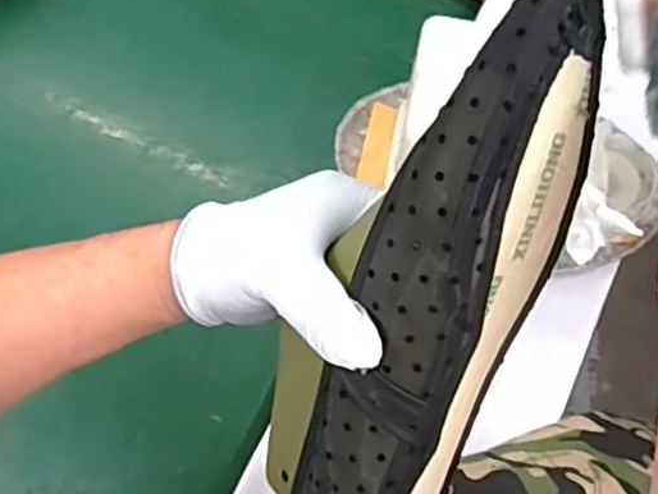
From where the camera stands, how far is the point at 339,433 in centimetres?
34.3

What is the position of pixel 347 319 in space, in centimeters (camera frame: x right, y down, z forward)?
(0.8, 3.1, 32.1)

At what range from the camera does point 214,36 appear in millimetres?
925

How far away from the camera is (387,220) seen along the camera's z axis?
0.312m

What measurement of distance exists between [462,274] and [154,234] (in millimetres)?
161

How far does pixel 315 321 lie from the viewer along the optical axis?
12.82 inches

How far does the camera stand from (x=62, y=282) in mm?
369

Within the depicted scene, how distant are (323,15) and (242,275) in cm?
66.1

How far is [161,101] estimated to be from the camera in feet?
2.930

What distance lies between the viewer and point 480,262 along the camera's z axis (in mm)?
303

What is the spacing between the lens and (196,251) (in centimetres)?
36.4

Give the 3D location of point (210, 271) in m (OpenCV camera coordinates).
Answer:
(-0.055, 0.012, 0.357)

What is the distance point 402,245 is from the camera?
0.306m

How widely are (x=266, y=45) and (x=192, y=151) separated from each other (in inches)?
6.56

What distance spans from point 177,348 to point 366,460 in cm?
47.8

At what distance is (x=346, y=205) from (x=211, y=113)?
568 mm

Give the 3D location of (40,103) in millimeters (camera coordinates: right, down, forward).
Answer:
(-337, -168, 893)
